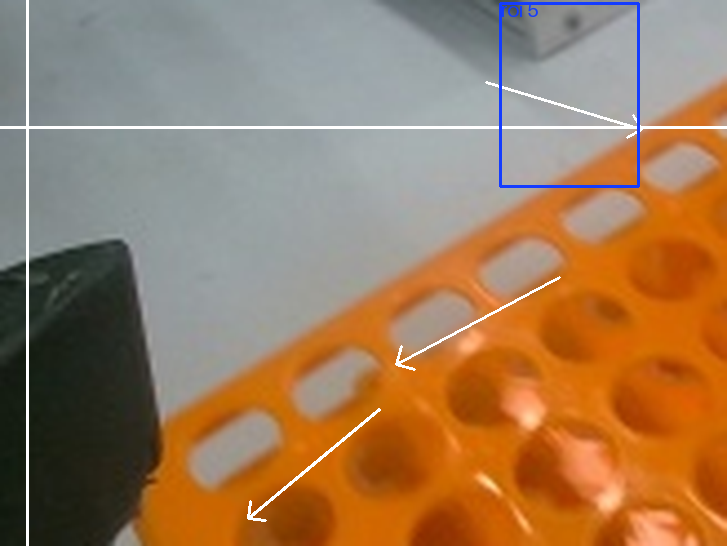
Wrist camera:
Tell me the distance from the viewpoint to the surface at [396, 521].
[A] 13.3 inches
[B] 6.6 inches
[B] 6.6 inches
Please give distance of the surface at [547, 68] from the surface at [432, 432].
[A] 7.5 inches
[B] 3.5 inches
[A] 7.5 inches
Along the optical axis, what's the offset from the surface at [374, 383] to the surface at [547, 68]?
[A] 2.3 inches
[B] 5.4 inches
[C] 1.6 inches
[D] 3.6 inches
[B] 5.4 inches
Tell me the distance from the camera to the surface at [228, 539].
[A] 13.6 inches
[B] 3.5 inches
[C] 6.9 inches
[C] 6.9 inches
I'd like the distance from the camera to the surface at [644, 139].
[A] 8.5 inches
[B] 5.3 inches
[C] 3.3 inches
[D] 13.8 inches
[A] 8.5 inches
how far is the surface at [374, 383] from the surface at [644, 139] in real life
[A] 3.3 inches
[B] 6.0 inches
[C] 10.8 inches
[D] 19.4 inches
[A] 3.3 inches
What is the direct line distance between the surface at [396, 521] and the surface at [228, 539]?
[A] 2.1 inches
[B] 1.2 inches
[B] 1.2 inches
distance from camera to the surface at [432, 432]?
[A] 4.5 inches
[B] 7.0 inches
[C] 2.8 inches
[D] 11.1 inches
[B] 7.0 inches
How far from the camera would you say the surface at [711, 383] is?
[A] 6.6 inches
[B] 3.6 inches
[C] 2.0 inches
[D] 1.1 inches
[A] 6.6 inches
